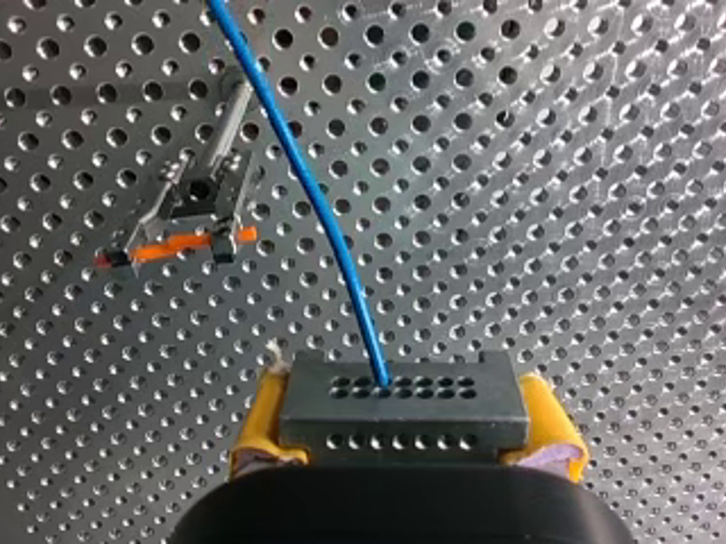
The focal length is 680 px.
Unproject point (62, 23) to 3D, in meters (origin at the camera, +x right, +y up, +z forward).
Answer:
(-0.127, 0.105, 0.299)

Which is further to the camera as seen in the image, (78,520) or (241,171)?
(78,520)

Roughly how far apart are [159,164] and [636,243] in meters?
0.245

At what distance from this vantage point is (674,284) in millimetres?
376

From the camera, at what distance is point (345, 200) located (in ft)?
1.138

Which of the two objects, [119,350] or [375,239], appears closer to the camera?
[375,239]

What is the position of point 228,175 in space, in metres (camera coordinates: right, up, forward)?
(-0.039, 0.028, 0.203)

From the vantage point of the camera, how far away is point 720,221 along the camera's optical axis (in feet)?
1.171

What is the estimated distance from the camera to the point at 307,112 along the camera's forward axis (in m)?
0.321

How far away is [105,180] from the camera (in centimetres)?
33.2

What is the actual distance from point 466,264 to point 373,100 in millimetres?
100

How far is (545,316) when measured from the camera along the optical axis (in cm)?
37.9

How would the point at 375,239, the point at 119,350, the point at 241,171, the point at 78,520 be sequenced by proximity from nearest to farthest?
the point at 241,171 < the point at 375,239 < the point at 119,350 < the point at 78,520

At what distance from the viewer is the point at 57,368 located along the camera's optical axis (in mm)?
383

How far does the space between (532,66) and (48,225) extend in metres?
0.243

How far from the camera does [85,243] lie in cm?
34.8

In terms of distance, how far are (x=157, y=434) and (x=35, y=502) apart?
0.311 ft

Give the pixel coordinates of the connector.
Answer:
(400, 393)
